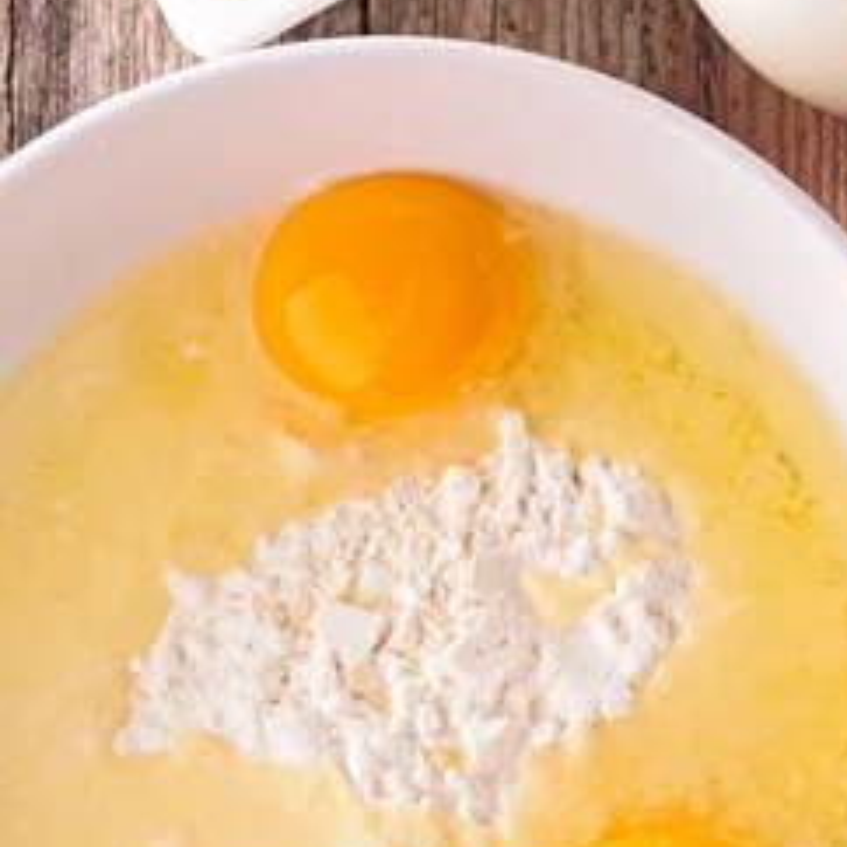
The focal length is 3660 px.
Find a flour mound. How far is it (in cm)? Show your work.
Location: (425, 631)
Endpoints: (131, 715), (684, 561)
Span in pixels = sqrt((684 - 131)^2 + (715 - 561)^2) = 574 px
True span ≈ 9.7 cm
Depth = focal length * true span / span in pixels = 3660 * 9.7 / 574 = 61.9 cm
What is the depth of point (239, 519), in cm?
62.8
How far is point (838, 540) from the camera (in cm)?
62.8
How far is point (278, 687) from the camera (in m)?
0.619
